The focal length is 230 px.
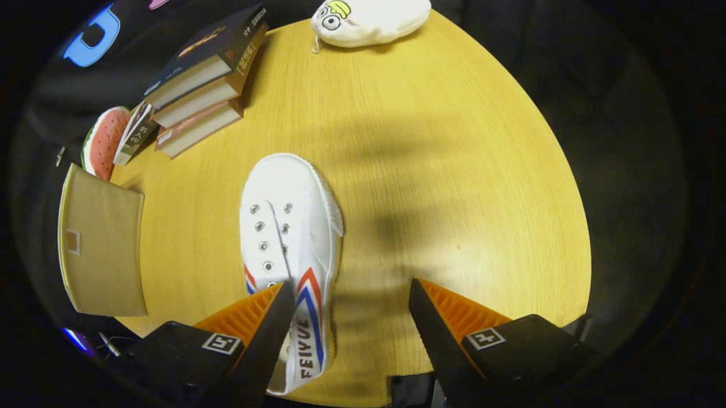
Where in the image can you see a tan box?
[99,244]

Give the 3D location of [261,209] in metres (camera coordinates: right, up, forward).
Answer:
(-0.085, -0.006, 0.182)

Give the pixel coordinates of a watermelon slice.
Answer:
(103,137)

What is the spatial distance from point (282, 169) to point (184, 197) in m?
0.204

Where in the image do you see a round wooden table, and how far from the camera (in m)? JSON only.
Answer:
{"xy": [458, 167], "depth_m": 0.214}

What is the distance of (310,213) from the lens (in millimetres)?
180

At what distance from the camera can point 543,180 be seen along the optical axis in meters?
0.192

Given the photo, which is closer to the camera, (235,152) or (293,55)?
(235,152)

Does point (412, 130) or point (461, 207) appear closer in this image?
point (461, 207)

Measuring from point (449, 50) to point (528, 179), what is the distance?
0.257 meters

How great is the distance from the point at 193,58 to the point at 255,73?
0.151 meters

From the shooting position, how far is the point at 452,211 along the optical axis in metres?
0.203

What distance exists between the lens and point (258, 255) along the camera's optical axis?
16.8cm

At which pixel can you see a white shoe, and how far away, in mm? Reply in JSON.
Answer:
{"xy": [289, 230], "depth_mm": 175}

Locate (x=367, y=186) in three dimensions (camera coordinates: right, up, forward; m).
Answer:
(0.004, 0.020, 0.223)

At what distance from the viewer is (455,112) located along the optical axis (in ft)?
0.759

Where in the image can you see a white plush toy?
(370, 12)

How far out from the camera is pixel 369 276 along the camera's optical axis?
198 mm

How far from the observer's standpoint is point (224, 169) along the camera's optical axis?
263 mm

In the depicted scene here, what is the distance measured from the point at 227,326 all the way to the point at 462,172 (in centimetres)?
23.2

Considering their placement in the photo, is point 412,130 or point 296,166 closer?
point 296,166

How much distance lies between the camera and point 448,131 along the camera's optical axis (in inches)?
8.90
